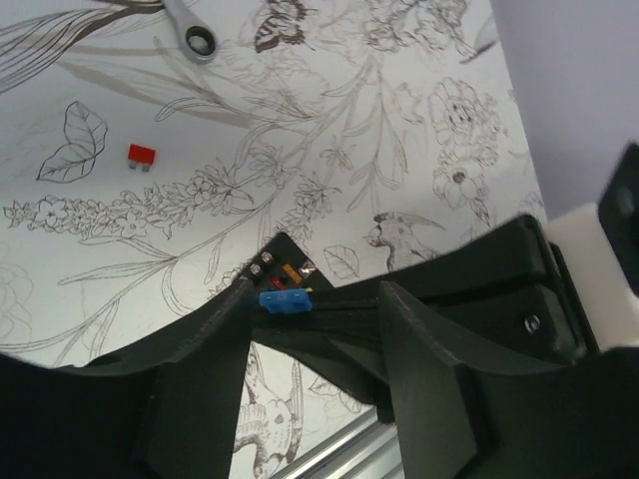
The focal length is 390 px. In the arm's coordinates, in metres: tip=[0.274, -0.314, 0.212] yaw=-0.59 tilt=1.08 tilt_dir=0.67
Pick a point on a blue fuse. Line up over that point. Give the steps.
Blue fuse: at (285, 300)
Where the gripper would land: (293, 287)
Error right in the image: about -0.003 m
Error up in the image: about -0.004 m
Image right, in the arm's axes = (cos(yaw), sin(yaw)) = (cos(-0.59), sin(-0.59)) = (0.831, -0.556)
Image up, in the arm's axes = (-sin(yaw), cos(yaw)) = (0.556, 0.831)
Move = error right * image right + error up * image up = -0.003 * (0.831, -0.556) + (-0.004) * (0.556, 0.831) = (-0.005, -0.002) m
New position = tip + move = (0.274, -0.314) + (-0.005, -0.002) = (0.269, -0.316) m
Distance to move = sqrt((-0.005)^2 + (-0.002)^2) = 0.005 m
Already lined up (within 0.02 m)? 0.005 < 0.02, so yes
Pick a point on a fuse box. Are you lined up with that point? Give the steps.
Fuse box: at (282, 261)
Where the gripper would land: (293, 287)
Error right in the image: about 0.075 m (as if seen from straight overhead; perspective puts the point's pixel left of the landing spot)
Error up in the image: about 0.023 m
Image right, in the arm's axes = (cos(yaw), sin(yaw)) = (cos(-0.59), sin(-0.59)) = (0.831, -0.556)
Image up, in the arm's axes = (-sin(yaw), cos(yaw)) = (0.556, 0.831)
Move = error right * image right + error up * image up = 0.075 * (0.831, -0.556) + 0.023 * (0.556, 0.831) = (0.075, -0.023) m
New position = tip + move = (0.274, -0.314) + (0.075, -0.023) = (0.349, -0.337) m
Distance to move = sqrt(0.075^2 + (-0.023)^2) = 0.078 m
Lined up (within 0.02 m)? 0.078 >= 0.02, so no
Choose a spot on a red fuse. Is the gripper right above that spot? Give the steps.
Red fuse: at (143, 154)
Where the gripper would land: (293, 287)
Error right in the image: about -0.043 m
Error up in the image: about 0.107 m
Image right, in the arm's axes = (cos(yaw), sin(yaw)) = (cos(-0.59), sin(-0.59)) = (0.831, -0.556)
Image up, in the arm's axes = (-sin(yaw), cos(yaw)) = (0.556, 0.831)
Move = error right * image right + error up * image up = -0.043 * (0.831, -0.556) + 0.107 * (0.556, 0.831) = (0.024, 0.113) m
New position = tip + move = (0.274, -0.314) + (0.024, 0.113) = (0.298, -0.201) m
Distance to move = sqrt(0.024^2 + 0.113^2) = 0.116 m
Lined up (within 0.02 m)? 0.116 >= 0.02, so no
